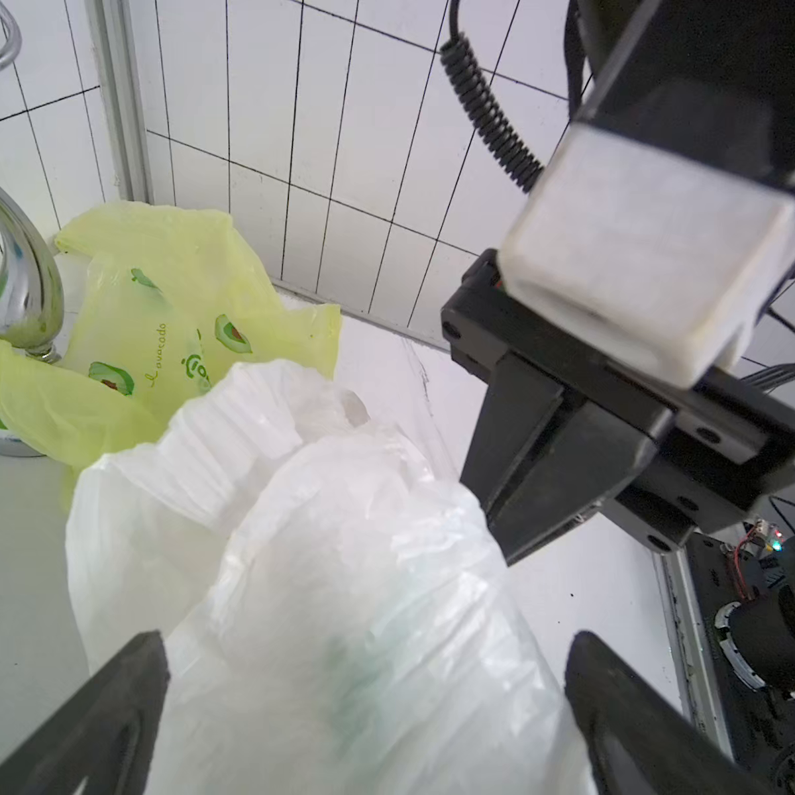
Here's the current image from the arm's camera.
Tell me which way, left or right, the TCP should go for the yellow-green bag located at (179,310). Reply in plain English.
Left!
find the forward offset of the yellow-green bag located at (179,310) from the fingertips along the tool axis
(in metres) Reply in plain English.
0.278 meters forward.
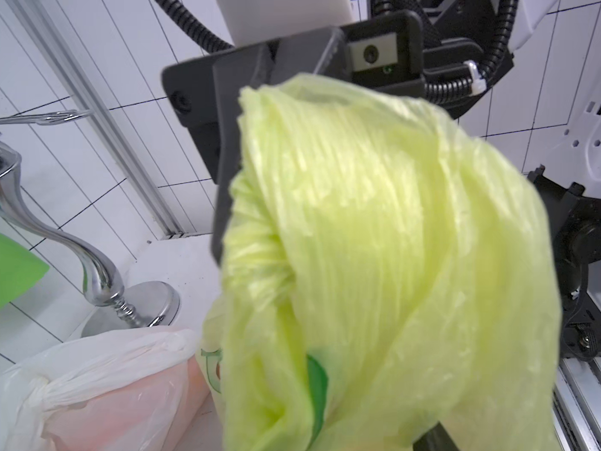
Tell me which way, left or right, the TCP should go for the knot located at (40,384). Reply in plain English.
Left!
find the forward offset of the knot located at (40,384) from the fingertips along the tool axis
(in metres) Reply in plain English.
0.134 meters forward.
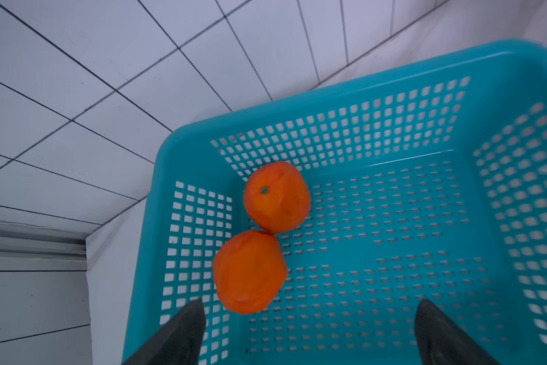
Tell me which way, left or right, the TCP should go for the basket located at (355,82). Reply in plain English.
Right!
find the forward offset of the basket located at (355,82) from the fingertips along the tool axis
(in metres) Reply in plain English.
0.152 meters forward.
